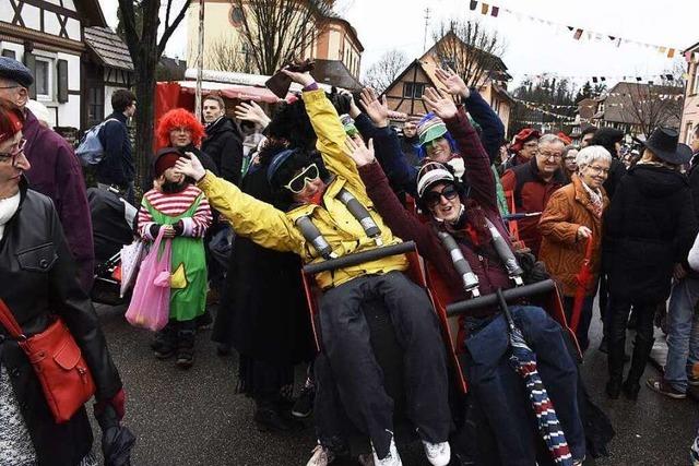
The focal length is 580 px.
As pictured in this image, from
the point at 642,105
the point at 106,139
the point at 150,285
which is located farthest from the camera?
the point at 642,105

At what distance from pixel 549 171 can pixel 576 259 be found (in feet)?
3.10

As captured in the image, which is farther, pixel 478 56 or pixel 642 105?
pixel 642 105

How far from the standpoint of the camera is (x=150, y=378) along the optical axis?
14.1 ft

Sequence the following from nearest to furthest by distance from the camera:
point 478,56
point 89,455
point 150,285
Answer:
point 89,455 < point 150,285 < point 478,56

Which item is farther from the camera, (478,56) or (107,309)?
(478,56)

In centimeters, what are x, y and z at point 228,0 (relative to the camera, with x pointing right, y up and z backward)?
(-946, 1824, -4519)

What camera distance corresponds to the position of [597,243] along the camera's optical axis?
4.38 metres

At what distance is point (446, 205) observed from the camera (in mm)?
3109

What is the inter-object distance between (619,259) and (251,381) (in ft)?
8.94

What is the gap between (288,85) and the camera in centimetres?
330

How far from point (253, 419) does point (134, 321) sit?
122cm

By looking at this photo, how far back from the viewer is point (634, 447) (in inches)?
145

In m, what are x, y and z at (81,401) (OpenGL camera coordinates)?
(-0.98, -0.62, -2.11)

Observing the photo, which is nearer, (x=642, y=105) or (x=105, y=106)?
(x=105, y=106)

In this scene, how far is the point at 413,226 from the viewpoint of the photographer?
121 inches

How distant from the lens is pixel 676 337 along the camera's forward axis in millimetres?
4352

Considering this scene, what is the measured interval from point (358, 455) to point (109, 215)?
352 centimetres

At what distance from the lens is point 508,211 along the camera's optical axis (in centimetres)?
455

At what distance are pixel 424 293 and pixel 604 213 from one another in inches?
82.5

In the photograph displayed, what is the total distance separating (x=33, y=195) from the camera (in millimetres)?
2082

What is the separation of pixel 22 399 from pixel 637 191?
3.83 metres

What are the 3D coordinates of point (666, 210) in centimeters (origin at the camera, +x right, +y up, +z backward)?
(219, 16, -398)
